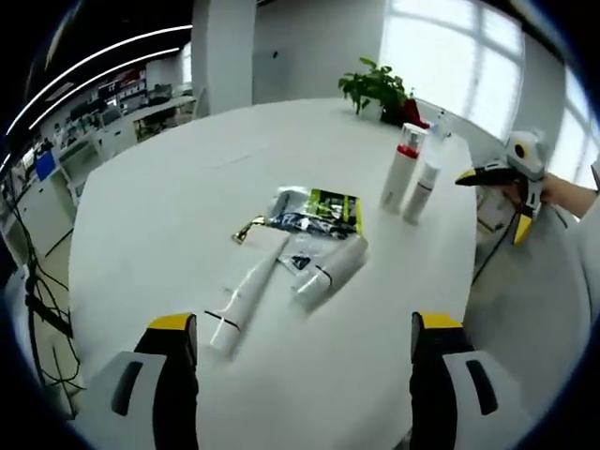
Query: In terms of depth, which comes first from the camera: the round white table at 159,216 or the fatter white tube at 330,270? Return JSON.
Result: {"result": "fatter white tube"}
Query: With the slim white tube at 246,296 as zero, what's the depth of the potted green plant at 377,88 in mm? Return JSON.
Result: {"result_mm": 544}
Query: What's the camera's distance to the smaller white bottle at 423,190 in mm? Return JSON.
Result: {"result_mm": 287}
Query: How far away from the viewer does the spot at 438,142 sit in mm? Return JSON.
Result: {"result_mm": 847}
Query: How do the spot at 290,392 and the spot at 410,162 compare, which is closer to the camera? Return JSON.
Result: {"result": "spot at 290,392"}
Query: ok so the spot at 331,296 and the spot at 209,364, which one is further away from the camera in this shot
Return JSON.
Result: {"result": "spot at 331,296"}
